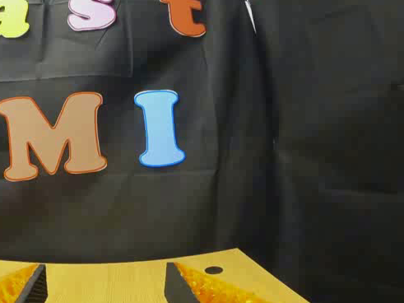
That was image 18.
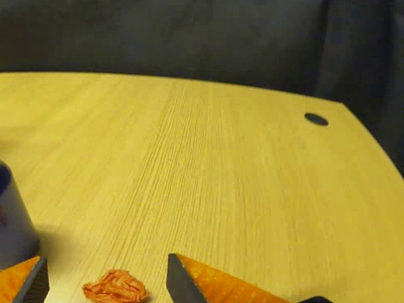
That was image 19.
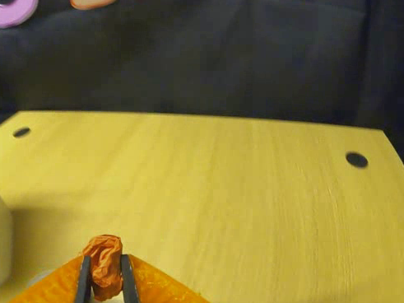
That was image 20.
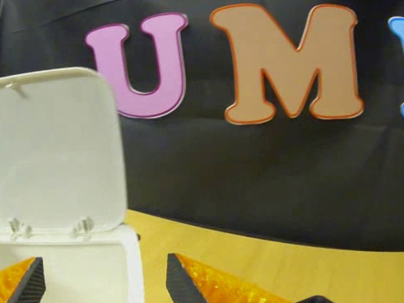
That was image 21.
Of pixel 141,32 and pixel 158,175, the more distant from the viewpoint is pixel 158,175.
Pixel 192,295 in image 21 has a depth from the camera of 0.114 metres.
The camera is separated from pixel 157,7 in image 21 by 0.619 metres.
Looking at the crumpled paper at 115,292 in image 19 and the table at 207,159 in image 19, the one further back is the table.
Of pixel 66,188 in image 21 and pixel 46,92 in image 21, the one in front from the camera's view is pixel 46,92 in image 21.
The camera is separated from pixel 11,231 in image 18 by 0.713 metres.
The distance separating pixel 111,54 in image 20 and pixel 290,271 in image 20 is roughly 0.694 metres.
